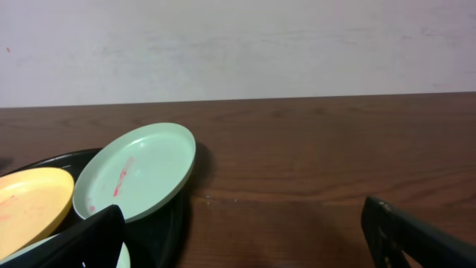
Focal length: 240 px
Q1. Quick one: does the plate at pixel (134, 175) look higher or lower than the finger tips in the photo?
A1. Higher.

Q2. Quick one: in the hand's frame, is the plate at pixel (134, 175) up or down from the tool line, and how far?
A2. 0.138 meters down.

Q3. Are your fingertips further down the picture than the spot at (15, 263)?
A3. Nope.

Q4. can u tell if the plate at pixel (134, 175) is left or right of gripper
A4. Left.

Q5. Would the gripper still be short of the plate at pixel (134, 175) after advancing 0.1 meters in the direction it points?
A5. Yep.

